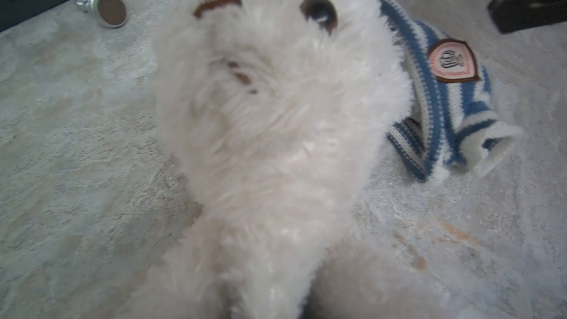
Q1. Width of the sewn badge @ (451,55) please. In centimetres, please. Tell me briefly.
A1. The width across the sewn badge @ (451,55) works out to 3.6 centimetres.

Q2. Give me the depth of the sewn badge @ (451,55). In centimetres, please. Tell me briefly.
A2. The distance between the lens and the sewn badge @ (451,55) is 16.5 centimetres.

